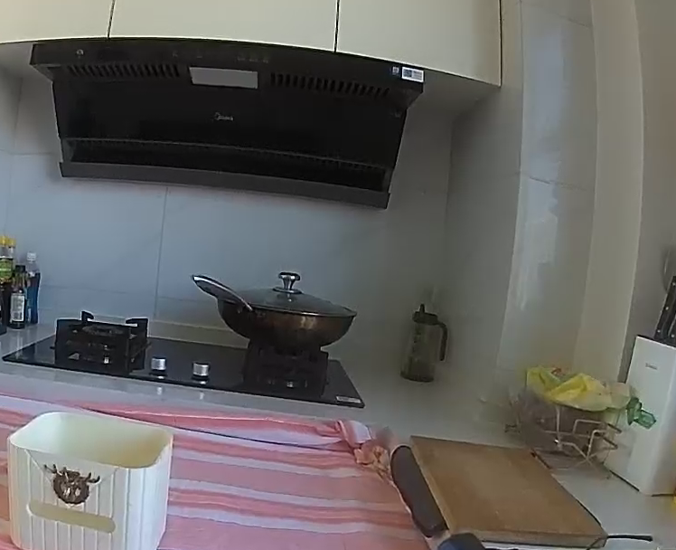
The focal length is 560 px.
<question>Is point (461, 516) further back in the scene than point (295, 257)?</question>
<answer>nope</answer>
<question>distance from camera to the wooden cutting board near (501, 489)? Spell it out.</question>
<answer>sixty-eight centimetres</answer>
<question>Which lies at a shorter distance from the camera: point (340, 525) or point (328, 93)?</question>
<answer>point (340, 525)</answer>
